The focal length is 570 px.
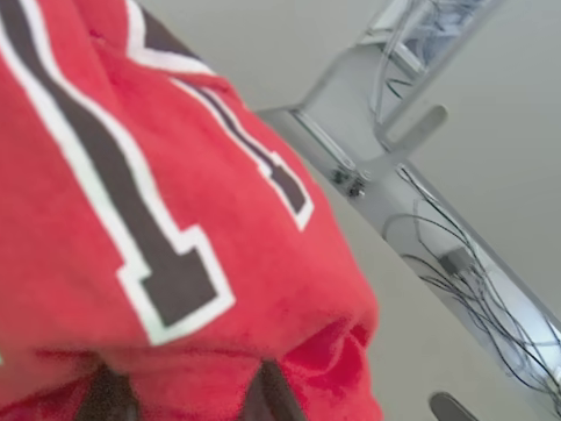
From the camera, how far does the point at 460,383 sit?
54.8 cm

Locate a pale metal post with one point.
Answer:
[355,92]

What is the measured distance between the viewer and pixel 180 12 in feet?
1.993

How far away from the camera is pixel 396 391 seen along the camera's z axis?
0.470 m

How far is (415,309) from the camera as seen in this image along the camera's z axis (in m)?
0.578
